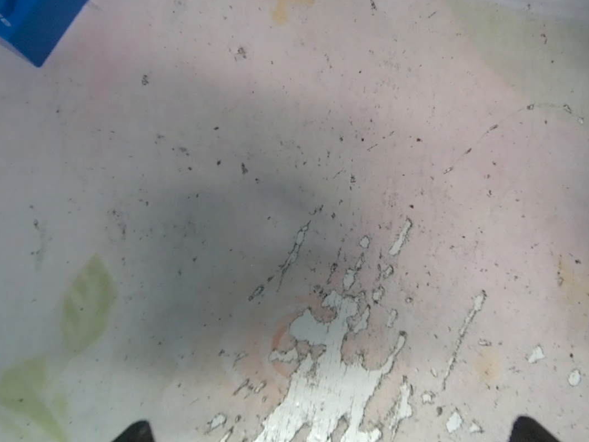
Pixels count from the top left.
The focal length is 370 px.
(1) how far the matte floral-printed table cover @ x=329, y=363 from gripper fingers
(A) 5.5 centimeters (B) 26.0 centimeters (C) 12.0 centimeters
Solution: (A)
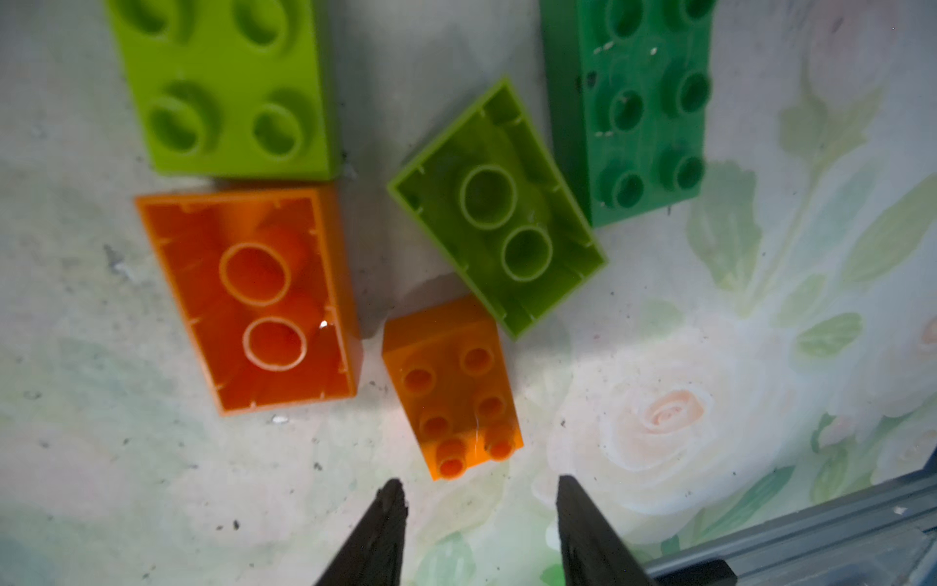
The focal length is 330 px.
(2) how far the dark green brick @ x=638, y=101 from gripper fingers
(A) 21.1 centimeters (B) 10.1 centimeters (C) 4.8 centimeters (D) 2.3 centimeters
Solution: (B)
